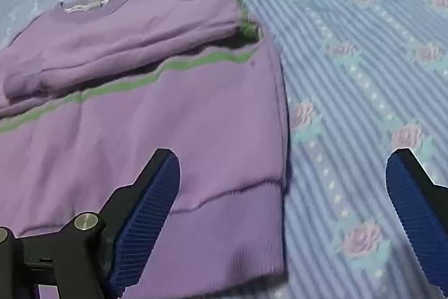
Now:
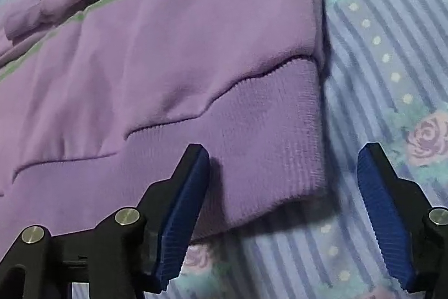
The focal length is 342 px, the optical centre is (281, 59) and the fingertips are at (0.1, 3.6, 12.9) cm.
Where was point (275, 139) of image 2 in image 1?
[249, 237]
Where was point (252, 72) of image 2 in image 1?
[235, 188]
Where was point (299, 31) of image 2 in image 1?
[270, 162]
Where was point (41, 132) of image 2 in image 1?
[54, 203]
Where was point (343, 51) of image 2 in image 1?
[301, 178]
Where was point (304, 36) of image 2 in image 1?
[273, 167]
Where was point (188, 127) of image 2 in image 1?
[184, 218]
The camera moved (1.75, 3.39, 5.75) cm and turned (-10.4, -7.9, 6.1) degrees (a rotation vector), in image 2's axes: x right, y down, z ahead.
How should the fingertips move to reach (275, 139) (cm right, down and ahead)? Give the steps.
Match in image 1: (249, 237)
Lens distortion: large, but it mostly cancels out here
Without the rotation = (249, 237) rotated by (10.4, 7.9, -6.1) degrees = (311, 164)
Disparity in x = 311 - 275 = 36 px
Pixels from centre = 311 - 281 = 30 px
Depth = (focal length × move right - pixels from centre × move ahead) / disparity = (342 × 1.75 - 30 × 5.75) / 36 = (598.5 - 172.5) / 36 = 426 / 36 = 11.8 cm
Right of the camera = (x - centre x) × depth / focal length = (275 - 281) × 11.8 / 342 = -0.2 cm
Down from the camera = (y - centre y) × depth / focal length = (139 - 59) × 11.8 / 342 = 2.8 cm
Offset = (right, down, depth) - fingertips = (-0.2, 2.8, 11.8) - (0.1, 3.6, 12.9) = (-0.3, -0.8, -1.1) cm
Would the fingertips close on that exact spot? maybe
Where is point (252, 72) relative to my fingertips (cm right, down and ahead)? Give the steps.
Match in image 1: (235, 188)
Lens distortion: too large to triangulate
Depth by eye ≈ 13.7 cm
Right of the camera = (x - centre x) × depth / focal length = (252 - 281) × 13.7 / 342 = -1.2 cm
Down from the camera = (y - centre y) × depth / focal length = (72 - 59) × 13.7 / 342 = 0.5 cm
Offset = (right, down, depth) - fingertips = (-1.2, 0.5, 13.7) - (0.1, 3.6, 12.9) = (-1.3, -3.1, 0.8) cm
Would the fingertips close on that exact spot? no
